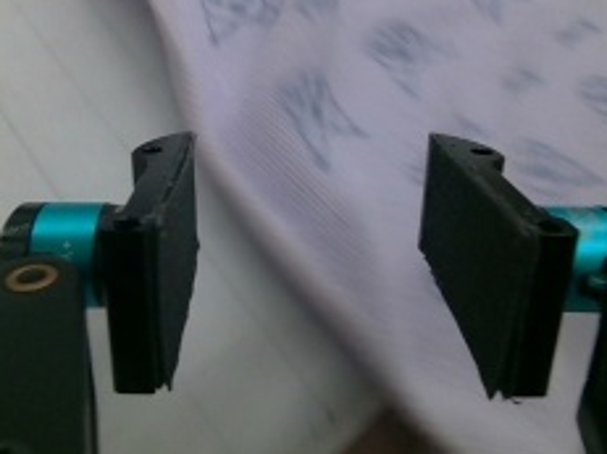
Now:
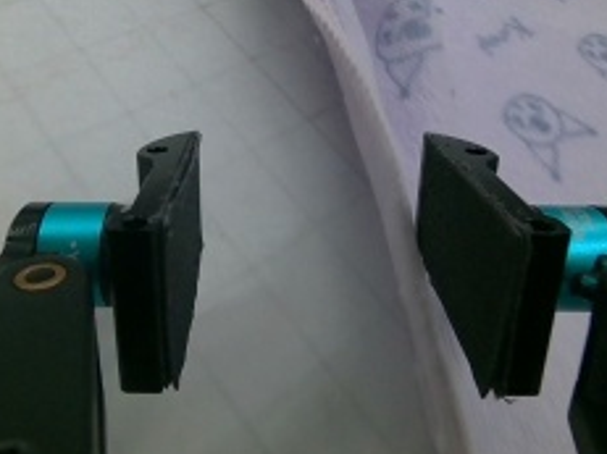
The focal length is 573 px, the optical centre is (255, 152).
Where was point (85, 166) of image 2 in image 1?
[71, 60]
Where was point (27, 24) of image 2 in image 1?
out of view
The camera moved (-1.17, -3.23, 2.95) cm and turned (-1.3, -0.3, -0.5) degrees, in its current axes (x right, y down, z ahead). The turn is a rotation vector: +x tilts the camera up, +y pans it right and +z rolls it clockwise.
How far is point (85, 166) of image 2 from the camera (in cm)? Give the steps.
Match in image 1: (71, 60)
Lens distortion: small
Without the rotation = (71, 60) rotated by (1.3, 0.3, 0.5) degrees = (74, 45)
Shift in y = 45 - 166 = -121 px
Pixels from centre = 45 - 152 = -107 px
Depth = (focal length * move down - pixels from centre * move ahead) / shift = (573 * (-3.23) - (-107) * 2.95) / (-121) = (-1850.79 - (-315.65)) / (-121) = -1535.14 / (-121) = 12.7 cm
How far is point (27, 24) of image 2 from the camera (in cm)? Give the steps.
Match in image 1: out of view, so can't triangulate
Estimated depth ≈ 14.9 cm
